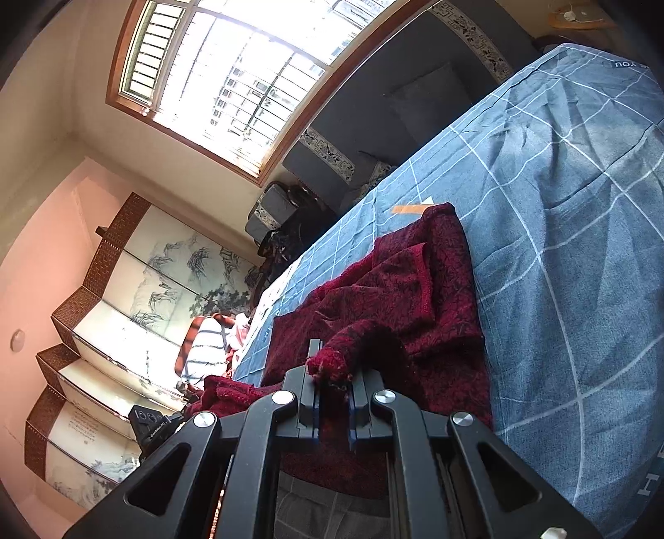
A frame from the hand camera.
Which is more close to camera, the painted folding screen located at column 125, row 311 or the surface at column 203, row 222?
The painted folding screen located at column 125, row 311 is in front.
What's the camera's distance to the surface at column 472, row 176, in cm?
Approximately 30 cm.
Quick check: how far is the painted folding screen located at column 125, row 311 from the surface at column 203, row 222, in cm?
~111 cm
